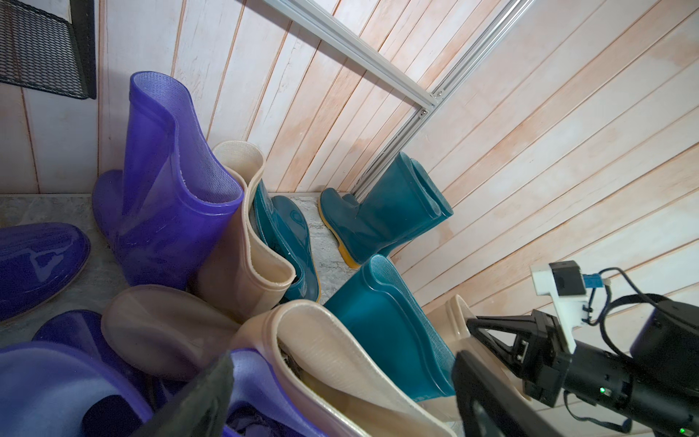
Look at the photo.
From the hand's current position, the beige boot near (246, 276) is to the left.
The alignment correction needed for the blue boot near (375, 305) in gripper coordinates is 38 mm to the right and 124 mm down.
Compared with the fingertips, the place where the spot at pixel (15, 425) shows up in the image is lower.
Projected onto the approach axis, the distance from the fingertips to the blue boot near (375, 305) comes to 155 mm.
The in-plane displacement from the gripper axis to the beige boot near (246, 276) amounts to 82 mm to the left and 44 mm down.
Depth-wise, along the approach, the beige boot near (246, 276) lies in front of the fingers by 104 mm.
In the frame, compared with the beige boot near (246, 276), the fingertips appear lower.
